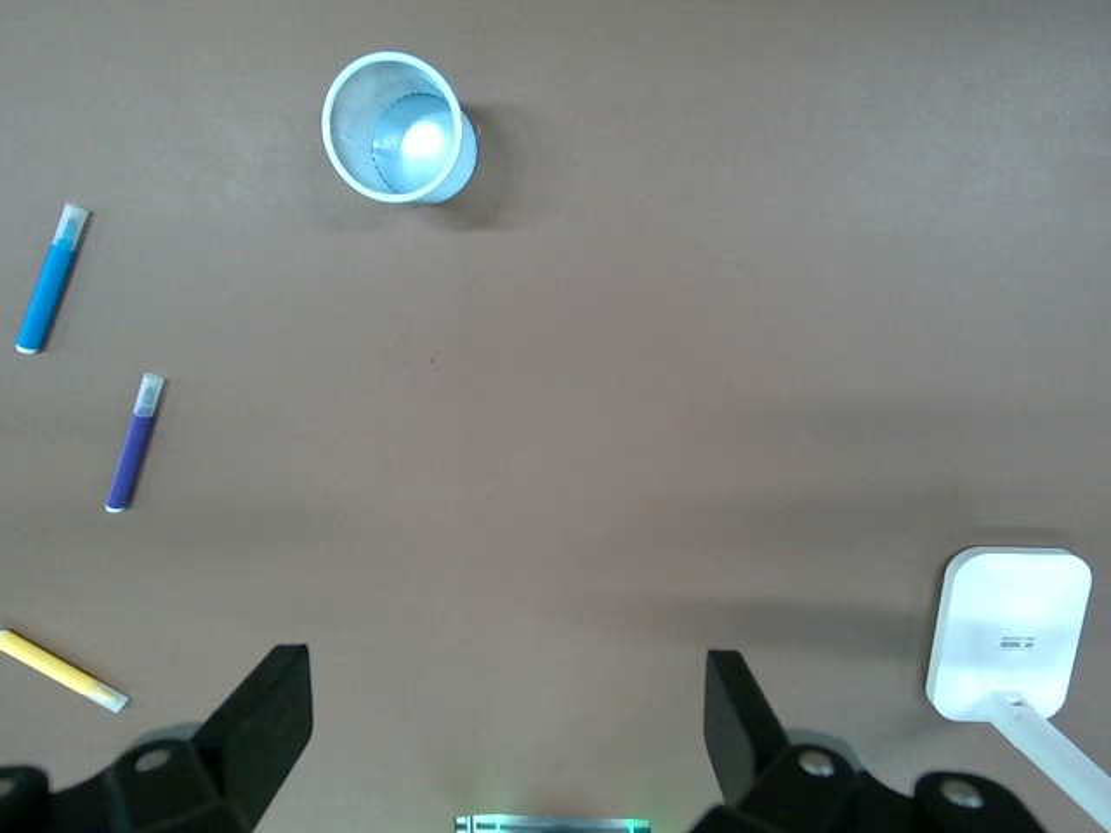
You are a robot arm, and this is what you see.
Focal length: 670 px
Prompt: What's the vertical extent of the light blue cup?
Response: It stands 9.5 cm high.

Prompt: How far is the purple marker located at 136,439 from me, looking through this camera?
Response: 57.4 cm.

